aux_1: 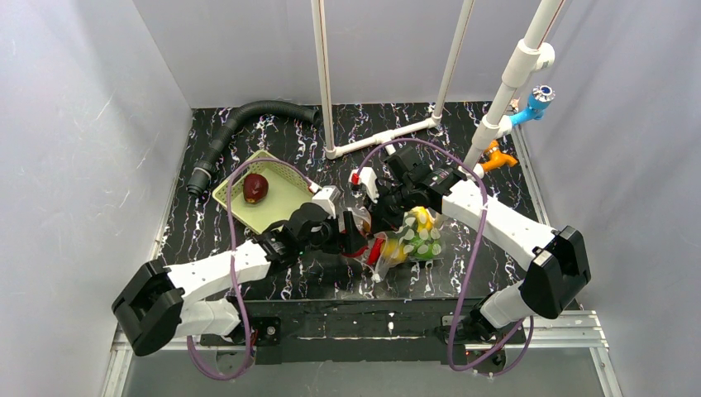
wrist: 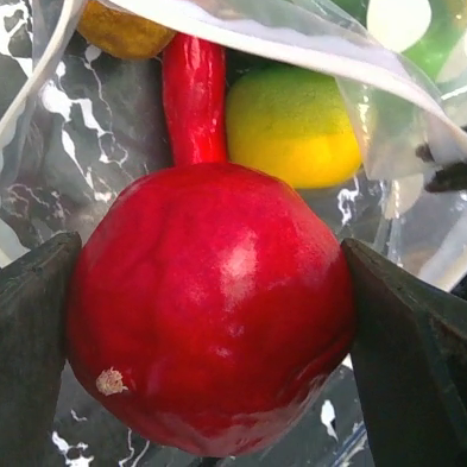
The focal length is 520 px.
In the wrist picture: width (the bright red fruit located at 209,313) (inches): 2.4
